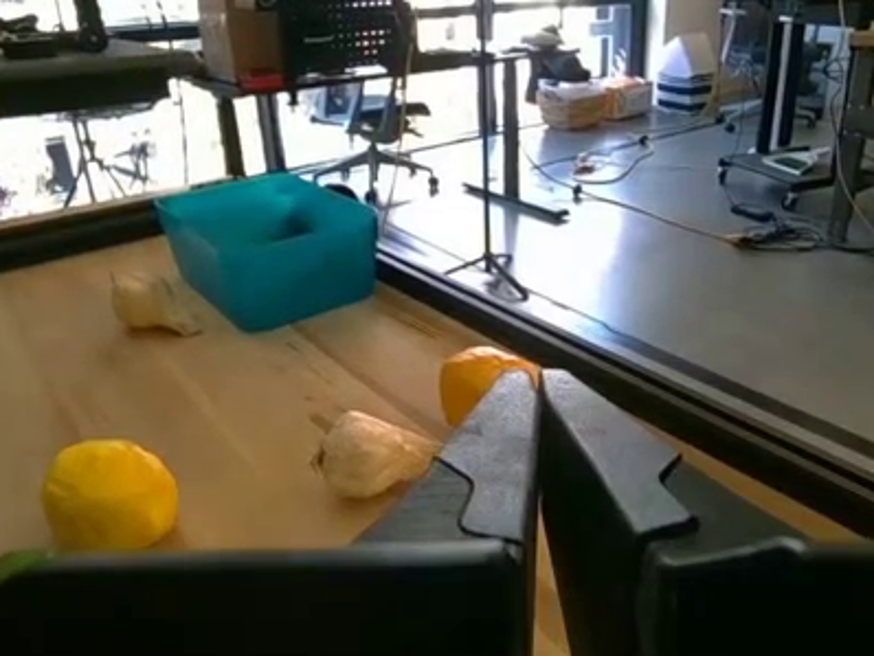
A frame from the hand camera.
Camera-to-yellow lemon located at x=110, y=485 range?
0.30m.
Please state the horizontal and vertical adjustment that aligns the gripper's axis with the yellow lemon located at x=110, y=485.
Left: 0.17m / down: 0.13m.
